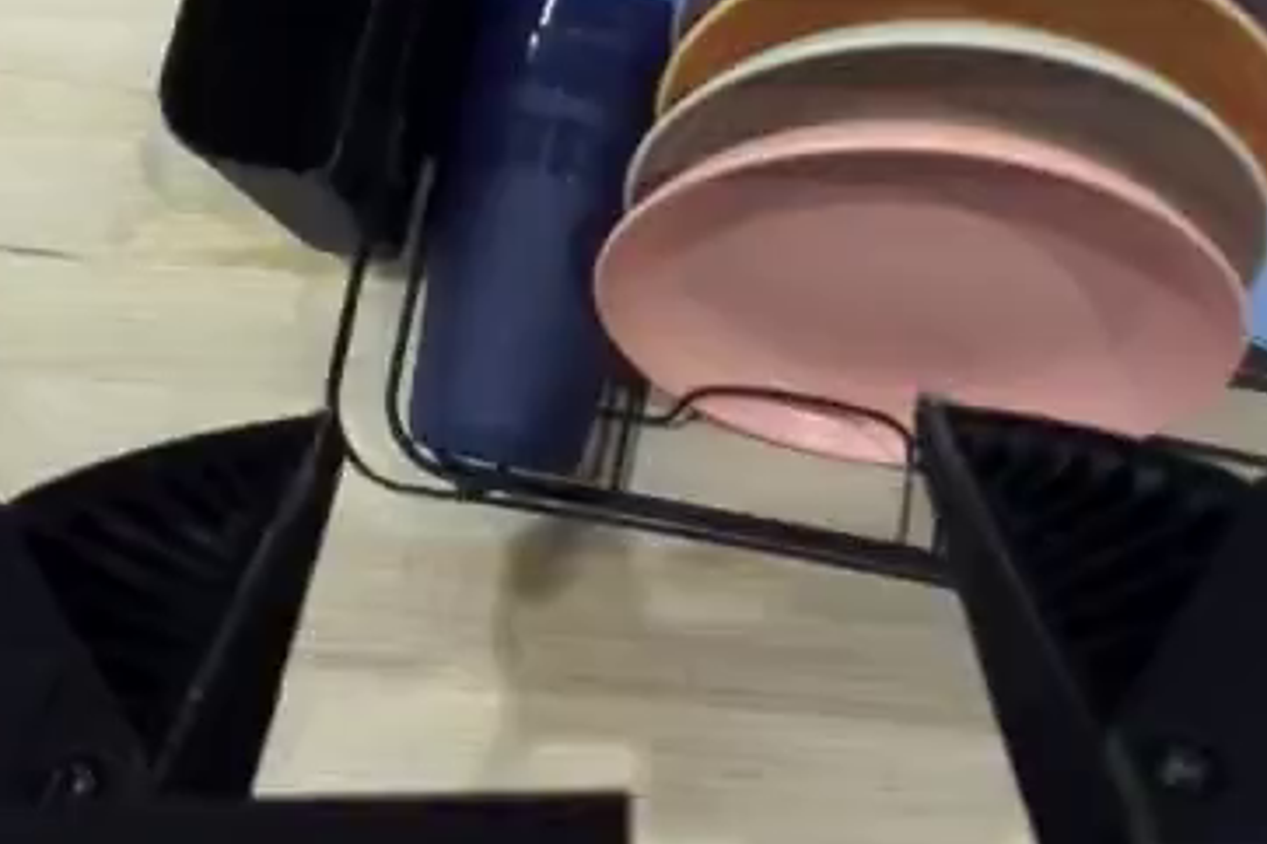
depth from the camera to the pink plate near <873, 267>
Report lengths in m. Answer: 0.361 m
